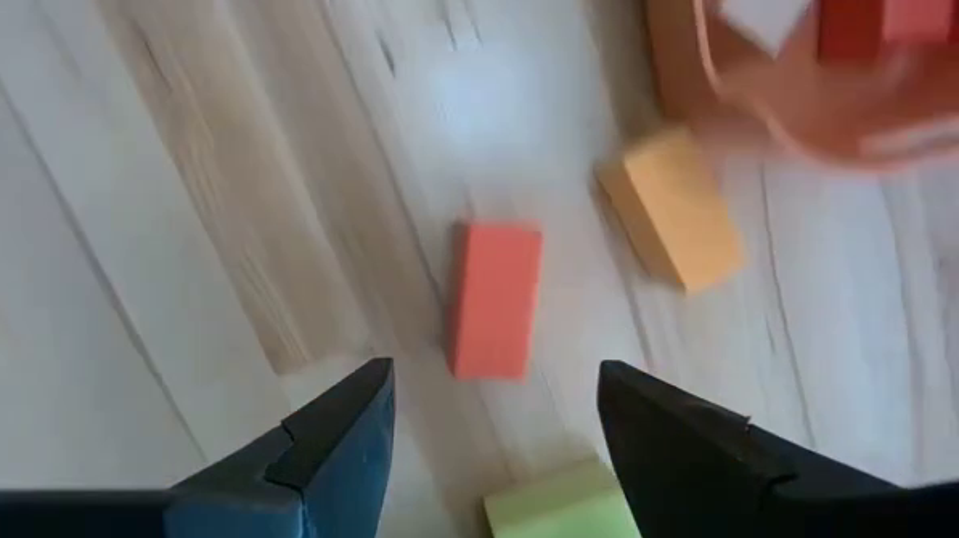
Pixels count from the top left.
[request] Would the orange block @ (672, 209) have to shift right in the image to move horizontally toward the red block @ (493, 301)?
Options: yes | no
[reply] no
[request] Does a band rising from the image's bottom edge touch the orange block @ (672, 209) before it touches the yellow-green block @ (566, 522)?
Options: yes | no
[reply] no
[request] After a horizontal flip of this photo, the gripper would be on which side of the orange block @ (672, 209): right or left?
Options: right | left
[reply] right
